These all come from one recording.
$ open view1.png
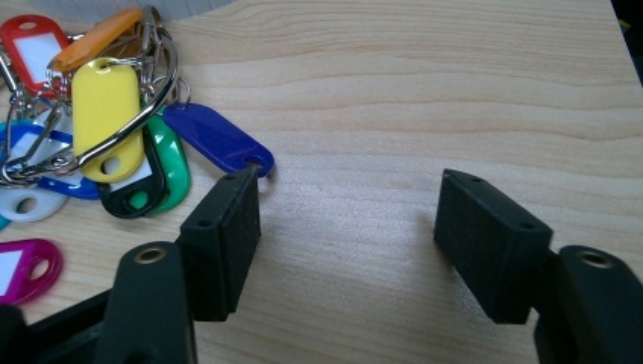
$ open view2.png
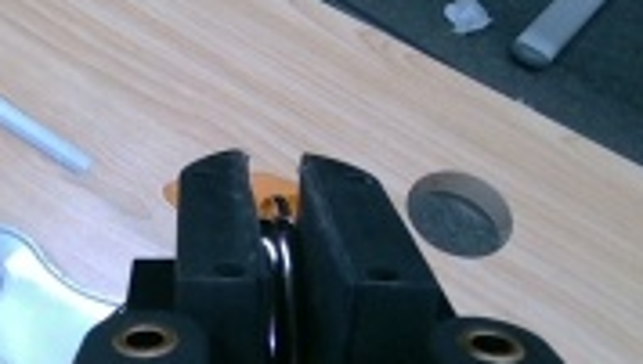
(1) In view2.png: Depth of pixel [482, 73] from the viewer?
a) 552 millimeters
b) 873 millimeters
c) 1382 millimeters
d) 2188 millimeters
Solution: c)
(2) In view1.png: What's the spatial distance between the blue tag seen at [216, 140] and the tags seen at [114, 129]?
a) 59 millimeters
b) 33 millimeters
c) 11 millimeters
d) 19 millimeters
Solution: b)
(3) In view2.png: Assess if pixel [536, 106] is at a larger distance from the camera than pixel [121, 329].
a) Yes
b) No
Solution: a)
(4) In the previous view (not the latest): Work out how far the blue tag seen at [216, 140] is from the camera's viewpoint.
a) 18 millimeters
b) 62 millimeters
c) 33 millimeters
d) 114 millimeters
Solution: d)
